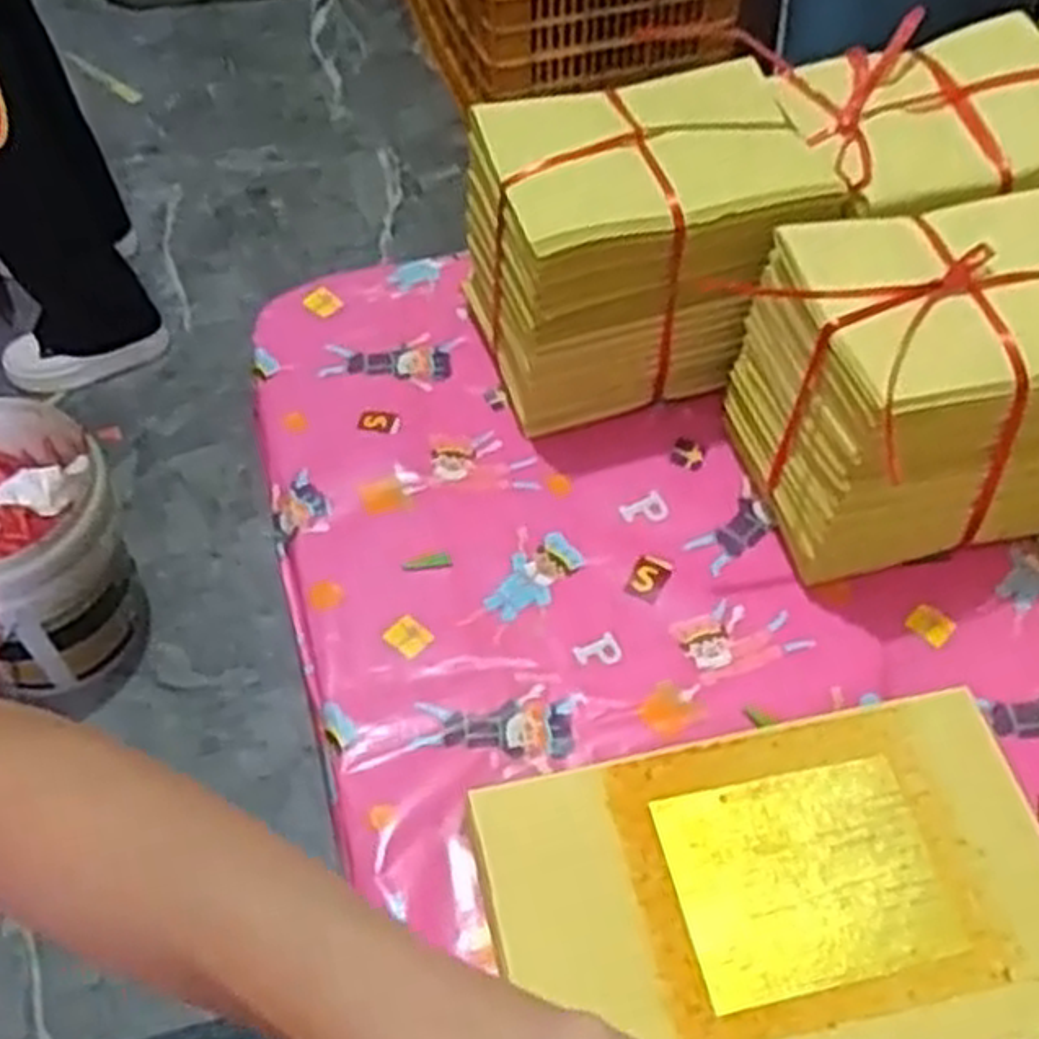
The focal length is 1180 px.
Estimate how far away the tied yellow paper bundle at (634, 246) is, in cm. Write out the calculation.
Edge pixels: (466, 203), (849, 203)
Actual span ~ 20.8 cm
Span in the image = 849 - 466 = 383 px
Distance = focal length * actual span / span in the image = 1180 * 20.8 / 383 = 64.1 cm
